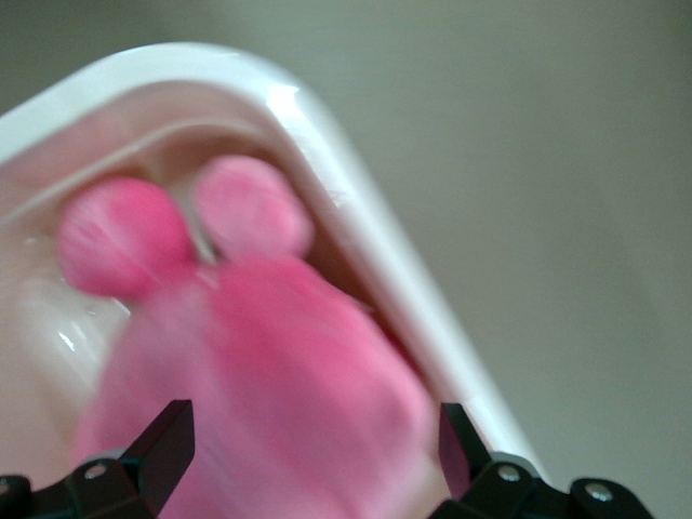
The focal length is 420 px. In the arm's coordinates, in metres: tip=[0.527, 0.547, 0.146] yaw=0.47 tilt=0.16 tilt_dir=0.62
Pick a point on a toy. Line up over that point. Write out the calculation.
Toy: at (314, 416)
Spot straight below the gripper: (315, 385)
Gap right in the image: about -0.001 m
Gap up in the image: about -0.014 m
Image right, in the arm's axes = (cos(yaw), sin(yaw)) = (cos(0.47), sin(0.47)) = (0.892, 0.453)
Image up, in the arm's axes = (-sin(yaw), cos(yaw)) = (-0.453, 0.892)
Move = gap right * image right + gap up * image up = -0.001 * (0.892, 0.453) + (-0.014) * (-0.453, 0.892) = (0.005, -0.013) m
Goal = tip + move = (0.527, 0.547) + (0.005, -0.013) = (0.532, 0.534) m
Length of the move = sqrt(0.005^2 + (-0.013)^2) = 0.014 m
Lined up to begin with (within 0.02 m)? 0.014 < 0.02, so yes
